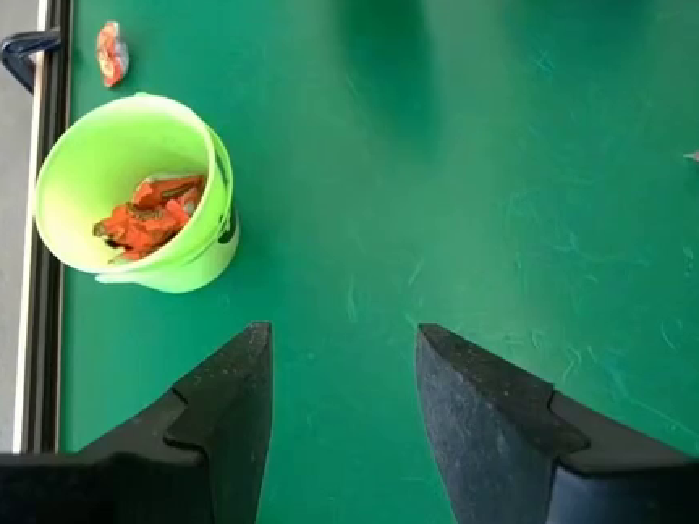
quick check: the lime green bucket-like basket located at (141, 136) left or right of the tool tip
Left.

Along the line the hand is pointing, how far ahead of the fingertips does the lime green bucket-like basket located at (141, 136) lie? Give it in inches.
14.0 inches.

